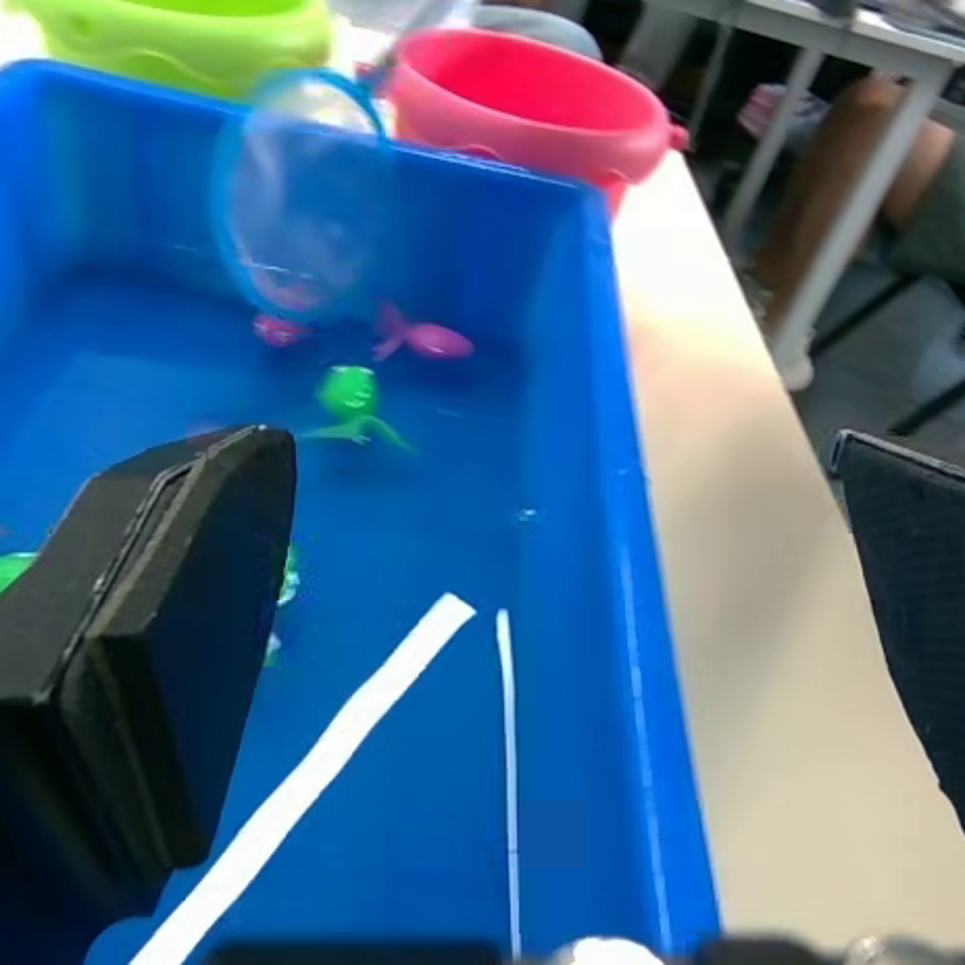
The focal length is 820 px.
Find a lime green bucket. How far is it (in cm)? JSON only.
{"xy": [211, 46], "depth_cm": 27.6}
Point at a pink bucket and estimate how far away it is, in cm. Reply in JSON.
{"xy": [511, 82], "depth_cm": 36.8}
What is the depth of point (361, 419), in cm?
26.0
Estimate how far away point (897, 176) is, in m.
1.23
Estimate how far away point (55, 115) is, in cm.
25.6
